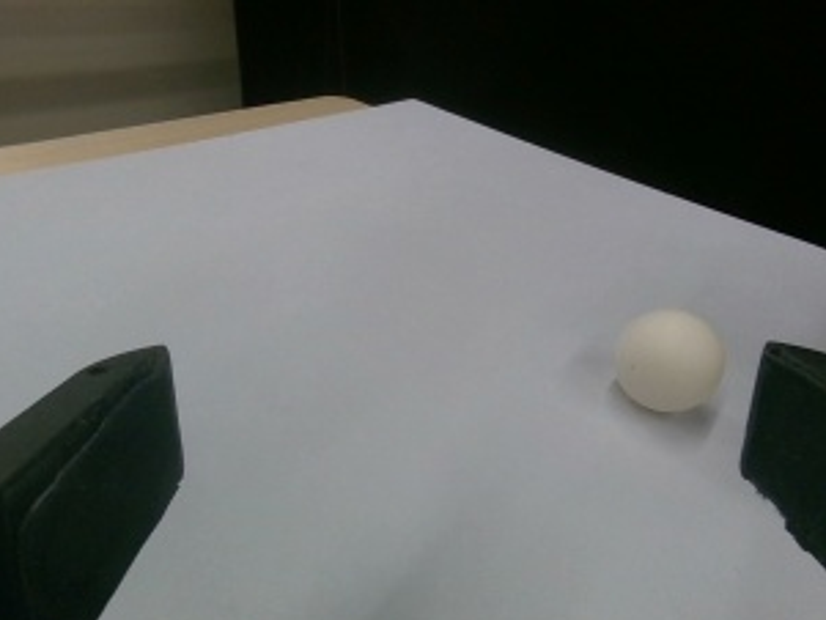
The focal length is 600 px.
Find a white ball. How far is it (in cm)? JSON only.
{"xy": [668, 358], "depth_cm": 21.6}
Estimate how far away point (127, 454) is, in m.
0.071
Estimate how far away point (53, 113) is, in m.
1.324
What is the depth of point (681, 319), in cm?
22.3
